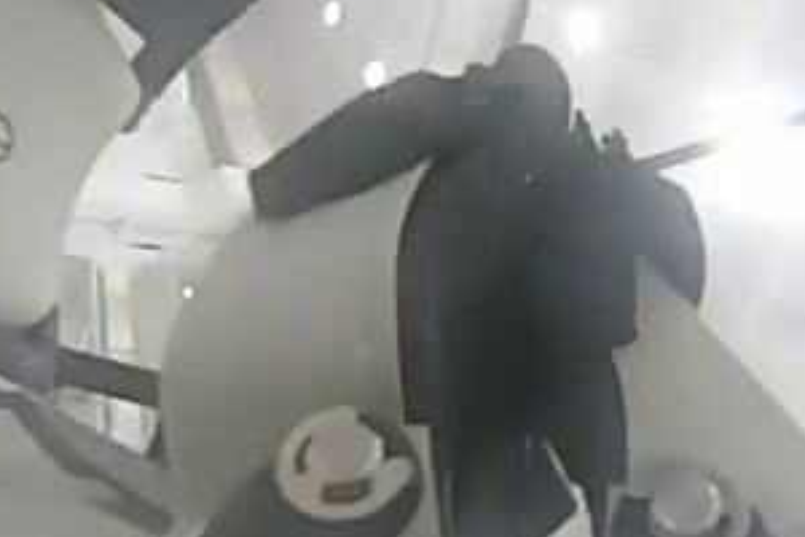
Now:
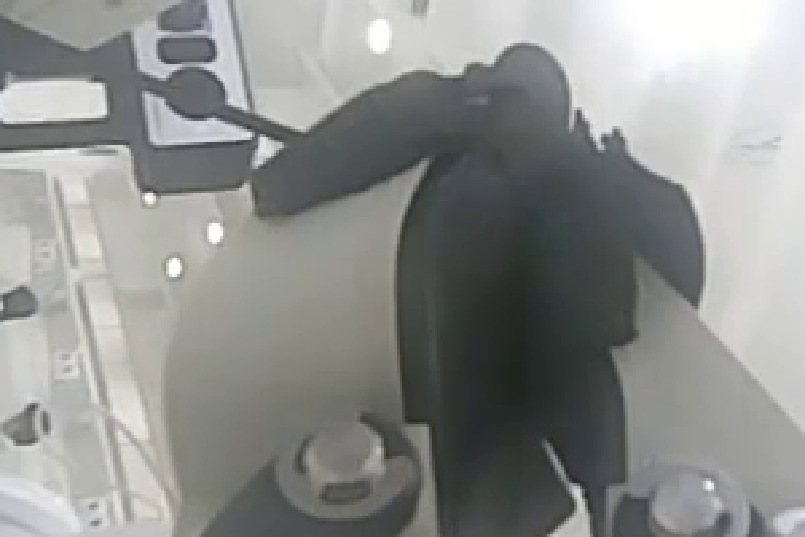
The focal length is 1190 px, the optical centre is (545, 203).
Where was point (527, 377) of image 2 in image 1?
moved
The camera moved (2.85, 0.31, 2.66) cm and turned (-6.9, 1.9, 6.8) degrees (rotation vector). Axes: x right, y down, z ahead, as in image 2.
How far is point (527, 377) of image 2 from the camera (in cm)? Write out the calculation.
Match in image 1: it moved, so can't triangulate
Estimated depth ≈ 12.6 cm
